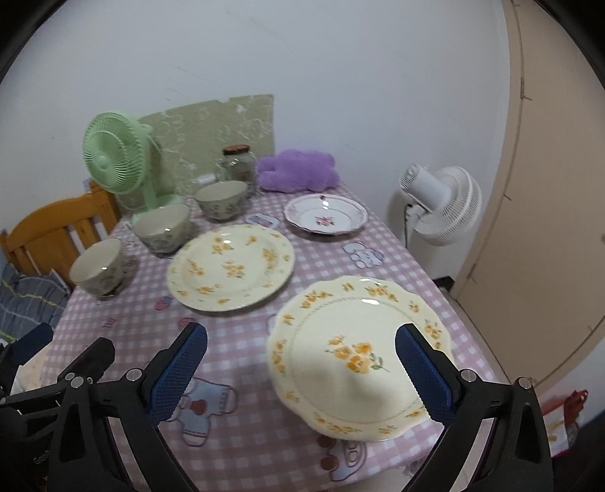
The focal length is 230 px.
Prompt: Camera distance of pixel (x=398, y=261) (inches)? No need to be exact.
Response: 15 in

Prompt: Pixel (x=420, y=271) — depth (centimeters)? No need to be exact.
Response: 37 cm

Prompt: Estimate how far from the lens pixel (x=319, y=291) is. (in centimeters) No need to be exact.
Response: 30 cm

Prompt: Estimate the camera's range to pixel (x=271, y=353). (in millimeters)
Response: 227 mm

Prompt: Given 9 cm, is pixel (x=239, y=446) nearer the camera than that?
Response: no

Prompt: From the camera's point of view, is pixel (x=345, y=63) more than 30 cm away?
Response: yes

